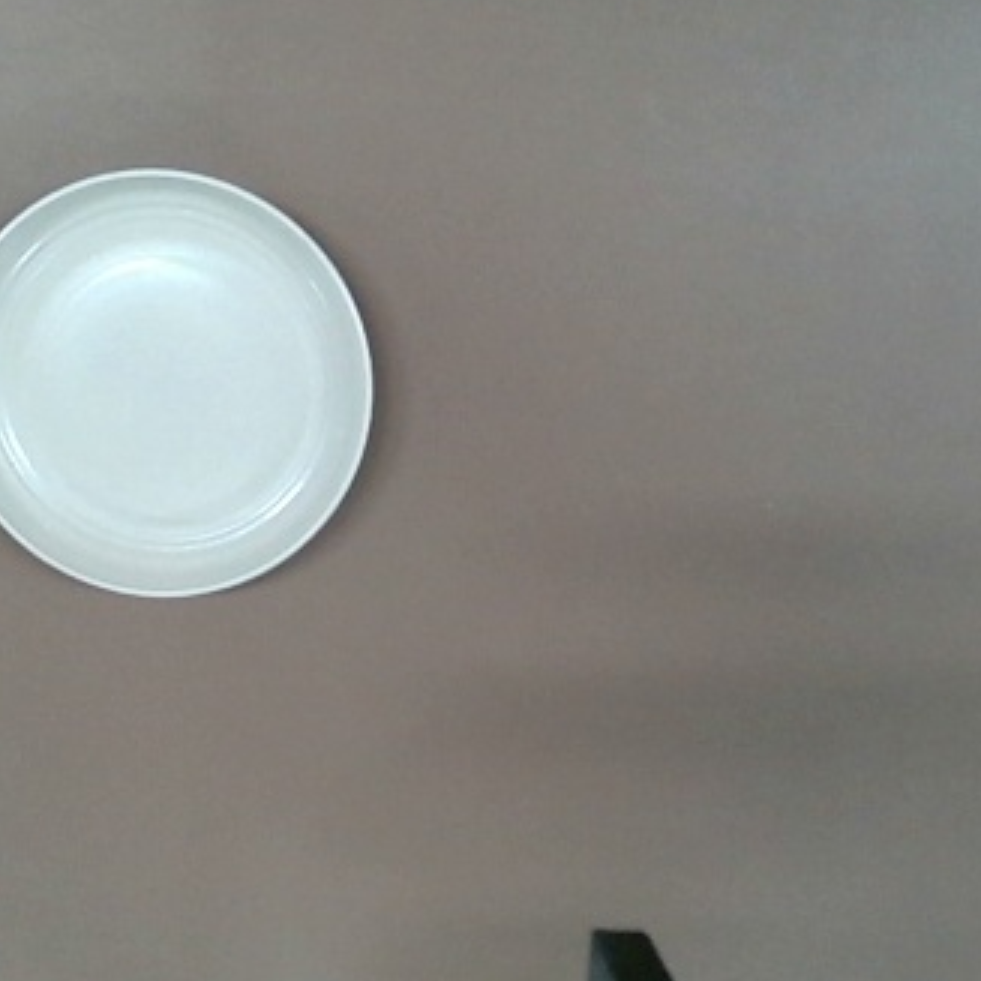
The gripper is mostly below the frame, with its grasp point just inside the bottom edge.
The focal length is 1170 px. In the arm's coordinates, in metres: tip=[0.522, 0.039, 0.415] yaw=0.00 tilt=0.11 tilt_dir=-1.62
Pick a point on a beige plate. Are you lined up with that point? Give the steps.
Beige plate: pixel (157, 382)
Spot straight below the gripper: (308, 467)
Offset right in the picture ~ -0.071 m
Offset up in the picture ~ 0.041 m
Picture right, in the arm's axes = (cos(yaw), sin(yaw)) = (cos(0.00), sin(0.00)) = (1.000, 0.000)
Picture up, in the arm's axes = (-sin(yaw), cos(yaw)) = (0.000, 1.000)
Move = offset right * picture right + offset up * picture up = -0.071 * (1.000, 0.000) + 0.041 * (0.000, 1.000) = (-0.071, 0.041) m
Target = tip + move = (0.522, 0.039) + (-0.071, 0.041) = (0.451, 0.080) m
Distance to move = sqrt((-0.071)**2 + 0.041**2) = 0.082 m
Lined up (within 0.02 m)? 0.082 >= 0.02, so no
